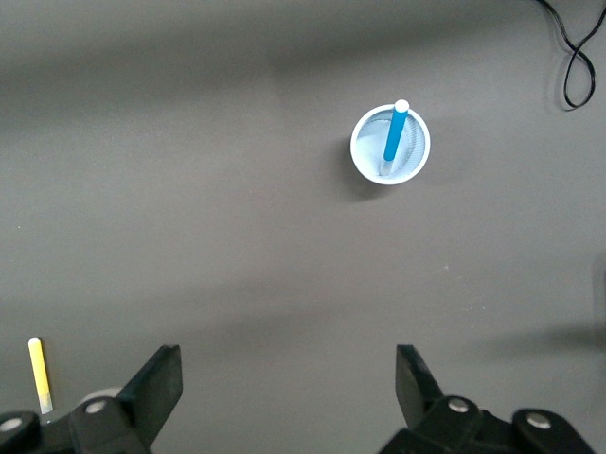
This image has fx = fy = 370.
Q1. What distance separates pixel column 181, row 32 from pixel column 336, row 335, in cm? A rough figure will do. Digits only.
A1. 50

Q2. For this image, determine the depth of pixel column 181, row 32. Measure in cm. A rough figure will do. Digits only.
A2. 51

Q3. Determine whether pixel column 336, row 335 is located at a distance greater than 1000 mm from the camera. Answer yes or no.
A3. No.

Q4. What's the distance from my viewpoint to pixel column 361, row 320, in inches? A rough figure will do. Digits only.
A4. 22

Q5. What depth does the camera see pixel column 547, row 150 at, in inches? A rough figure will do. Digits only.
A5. 20

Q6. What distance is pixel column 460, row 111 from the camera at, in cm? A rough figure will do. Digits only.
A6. 50

